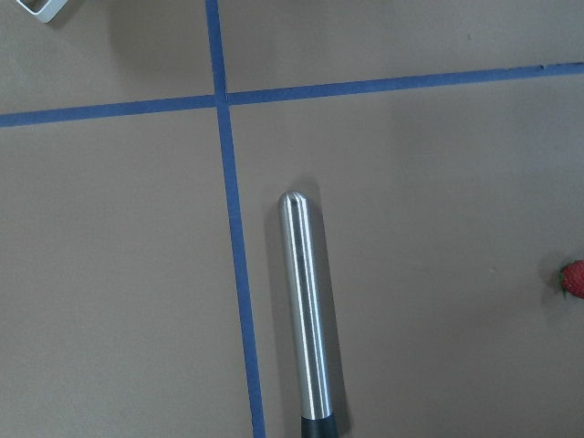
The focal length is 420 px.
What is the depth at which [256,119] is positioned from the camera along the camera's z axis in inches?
13.22

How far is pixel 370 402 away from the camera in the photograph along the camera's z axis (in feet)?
1.129

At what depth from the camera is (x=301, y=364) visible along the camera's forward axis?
0.329 meters

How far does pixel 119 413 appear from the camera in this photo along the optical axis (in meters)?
0.332

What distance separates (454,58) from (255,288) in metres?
0.246

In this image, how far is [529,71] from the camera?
34.8cm

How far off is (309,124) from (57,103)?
0.196 meters

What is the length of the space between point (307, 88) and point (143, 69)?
0.129 m

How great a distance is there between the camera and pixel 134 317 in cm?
33.2

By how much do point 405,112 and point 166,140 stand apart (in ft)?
0.628

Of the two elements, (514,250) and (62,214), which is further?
(514,250)

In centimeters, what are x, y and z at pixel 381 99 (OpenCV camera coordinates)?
(7.2, -9.8, 34.1)

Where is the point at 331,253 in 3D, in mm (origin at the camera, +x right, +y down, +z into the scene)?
(31, 25, 341)

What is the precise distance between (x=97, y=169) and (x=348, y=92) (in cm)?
20.6

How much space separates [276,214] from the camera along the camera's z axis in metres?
0.338

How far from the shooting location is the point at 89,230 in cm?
32.9

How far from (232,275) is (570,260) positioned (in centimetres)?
27.9

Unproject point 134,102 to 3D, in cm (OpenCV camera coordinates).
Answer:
(-12.3, -9.2, 33.0)

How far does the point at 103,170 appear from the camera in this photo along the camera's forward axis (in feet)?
1.080
